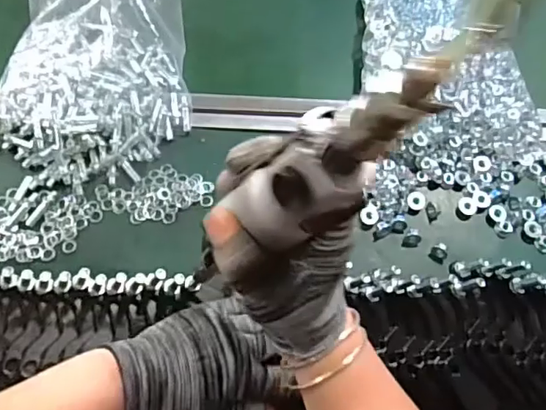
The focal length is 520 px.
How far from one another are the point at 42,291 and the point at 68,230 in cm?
7.0

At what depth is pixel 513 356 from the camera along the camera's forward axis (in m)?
0.436

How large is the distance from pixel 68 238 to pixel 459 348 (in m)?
0.361

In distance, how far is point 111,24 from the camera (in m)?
0.529

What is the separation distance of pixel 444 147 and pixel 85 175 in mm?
358

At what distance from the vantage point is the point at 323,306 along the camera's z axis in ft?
1.044

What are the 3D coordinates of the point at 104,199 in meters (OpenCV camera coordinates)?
(-0.161, -0.010, 0.522)

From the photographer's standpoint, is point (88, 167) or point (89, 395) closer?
point (89, 395)

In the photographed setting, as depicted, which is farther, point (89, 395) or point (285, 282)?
point (89, 395)

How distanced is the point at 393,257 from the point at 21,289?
32.2cm

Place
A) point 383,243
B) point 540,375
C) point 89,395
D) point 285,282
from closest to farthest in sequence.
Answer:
point 285,282, point 89,395, point 540,375, point 383,243

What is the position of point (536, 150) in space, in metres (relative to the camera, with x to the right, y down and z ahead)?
(0.272, -0.057, 0.513)

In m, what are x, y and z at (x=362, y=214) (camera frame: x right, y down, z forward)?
(0.088, 0.006, 0.504)

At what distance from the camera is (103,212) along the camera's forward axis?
51.9 cm

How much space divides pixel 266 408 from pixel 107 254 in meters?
0.200

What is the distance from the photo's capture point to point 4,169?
1.766 ft

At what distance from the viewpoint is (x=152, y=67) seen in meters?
0.555

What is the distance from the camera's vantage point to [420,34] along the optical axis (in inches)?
21.31

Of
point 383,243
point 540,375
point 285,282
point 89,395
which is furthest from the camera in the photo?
point 383,243

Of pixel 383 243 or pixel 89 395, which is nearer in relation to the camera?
pixel 89 395

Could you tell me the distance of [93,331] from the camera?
0.464 m

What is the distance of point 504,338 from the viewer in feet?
1.455

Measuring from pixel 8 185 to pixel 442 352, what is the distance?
0.432 metres
